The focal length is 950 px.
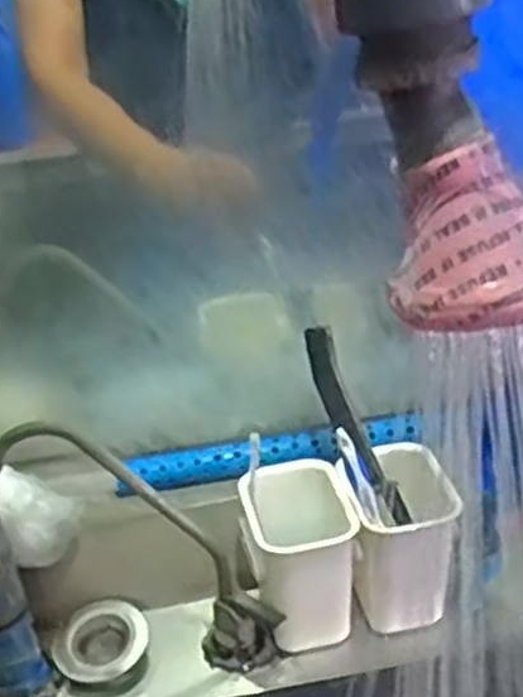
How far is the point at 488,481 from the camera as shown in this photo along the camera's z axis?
28.53 inches

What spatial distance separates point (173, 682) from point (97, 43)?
2.935 feet

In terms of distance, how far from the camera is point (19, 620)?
0.638 meters

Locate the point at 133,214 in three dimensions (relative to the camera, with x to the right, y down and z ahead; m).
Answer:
(-0.196, -0.200, 1.471)

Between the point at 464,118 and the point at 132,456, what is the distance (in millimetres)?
503

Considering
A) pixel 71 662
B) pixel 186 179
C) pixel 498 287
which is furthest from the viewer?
pixel 186 179

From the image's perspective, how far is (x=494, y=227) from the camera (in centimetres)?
30.2

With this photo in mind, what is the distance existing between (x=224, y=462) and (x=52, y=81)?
670mm

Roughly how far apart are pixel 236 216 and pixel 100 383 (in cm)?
47.0

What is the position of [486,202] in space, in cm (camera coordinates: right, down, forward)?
(6.9, -4.4, 30.3)

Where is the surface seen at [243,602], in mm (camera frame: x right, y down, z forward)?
(-13, 181, 655)

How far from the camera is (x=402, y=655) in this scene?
2.325ft

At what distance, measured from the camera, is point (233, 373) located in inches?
29.00

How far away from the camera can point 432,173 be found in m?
0.304

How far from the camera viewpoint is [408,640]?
710 millimetres

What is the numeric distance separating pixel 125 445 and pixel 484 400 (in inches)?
11.03

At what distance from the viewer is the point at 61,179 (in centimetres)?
143.1

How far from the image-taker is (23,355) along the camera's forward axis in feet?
2.470

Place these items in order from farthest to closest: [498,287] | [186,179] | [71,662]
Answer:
[186,179] → [71,662] → [498,287]

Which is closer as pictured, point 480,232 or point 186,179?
point 480,232

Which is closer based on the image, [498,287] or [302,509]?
[498,287]

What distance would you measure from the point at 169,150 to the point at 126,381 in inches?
18.60

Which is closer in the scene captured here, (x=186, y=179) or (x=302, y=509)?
(x=302, y=509)
